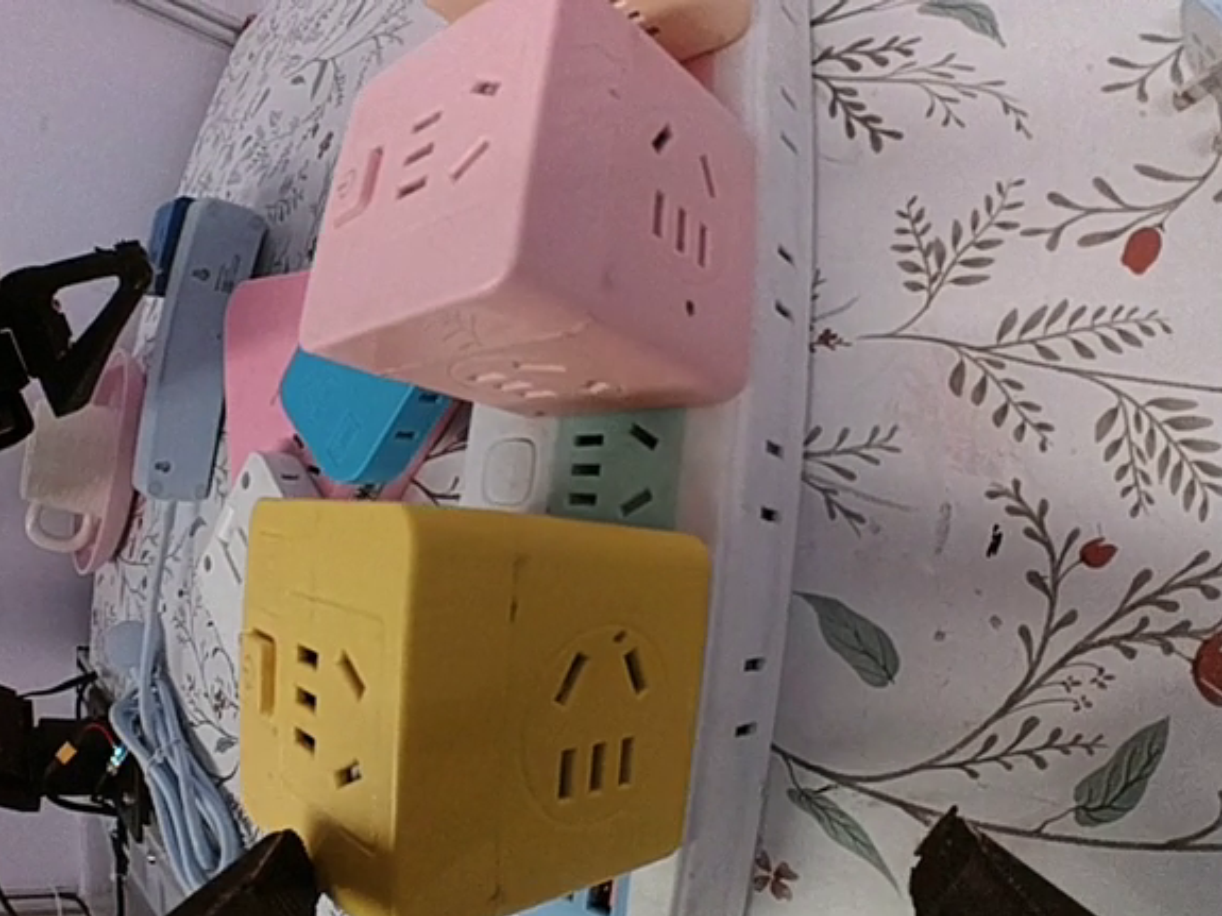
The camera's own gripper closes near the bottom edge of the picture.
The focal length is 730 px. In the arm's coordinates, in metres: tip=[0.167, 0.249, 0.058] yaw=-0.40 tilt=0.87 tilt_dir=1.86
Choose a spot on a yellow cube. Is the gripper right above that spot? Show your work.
Yellow cube: at (470, 681)
Going straight down, the gripper lands at: (794, 796)
Gap right in the picture ~ -0.006 m
Gap up in the picture ~ 0.030 m
Picture right, in the arm's axes = (cos(yaw), sin(yaw)) = (cos(-0.40), sin(-0.40)) = (0.921, -0.389)
Picture up, in the arm's axes = (-sin(yaw), cos(yaw)) = (0.389, 0.921)
Move = gap right * picture right + gap up * picture up = -0.006 * (0.921, -0.389) + 0.030 * (0.389, 0.921) = (0.006, 0.030) m
Goal = tip + move = (0.167, 0.249) + (0.006, 0.030) = (0.173, 0.279) m
Length of the move = sqrt(0.006**2 + 0.030**2) = 0.031 m
Lined up (within 0.02 m)? 0.031 >= 0.02, so no
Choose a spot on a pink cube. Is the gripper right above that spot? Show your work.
Pink cube: at (536, 245)
Going straight down, the gripper lands at: (794, 796)
Gap right in the picture ~ 0.007 m (as if seen from straight overhead; perspective puts the point's pixel left of the landing spot)
Gap up in the picture ~ 0.082 m
Picture right, in the arm's axes = (cos(yaw), sin(yaw)) = (cos(-0.40), sin(-0.40)) = (0.921, -0.389)
Picture up, in the arm's axes = (-sin(yaw), cos(yaw)) = (0.389, 0.921)
Move = gap right * picture right + gap up * picture up = 0.007 * (0.921, -0.389) + 0.082 * (0.389, 0.921) = (0.038, 0.073) m
Goal = tip + move = (0.167, 0.249) + (0.038, 0.073) = (0.205, 0.322) m
Length of the move = sqrt(0.038**2 + 0.073**2) = 0.082 m
Lined up (within 0.02 m)? 0.082 >= 0.02, so no
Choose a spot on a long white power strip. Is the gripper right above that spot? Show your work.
Long white power strip: at (683, 904)
Going straight down, the gripper lands at: (794, 796)
Gap right in the picture ~ -0.010 m
Gap up in the picture ~ -0.016 m
Picture right, in the arm's axes = (cos(yaw), sin(yaw)) = (cos(-0.40), sin(-0.40)) = (0.921, -0.389)
Picture up, in the arm's axes = (-sin(yaw), cos(yaw)) = (0.389, 0.921)
Move = gap right * picture right + gap up * picture up = -0.010 * (0.921, -0.389) + (-0.016) * (0.389, 0.921) = (-0.015, -0.011) m
Goal = tip + move = (0.167, 0.249) + (-0.015, -0.011) = (0.152, 0.238) m
Length of the move = sqrt((-0.015)**2 + (-0.011)**2) = 0.019 m
Lined up (within 0.02 m)? 0.019 < 0.02, so yes
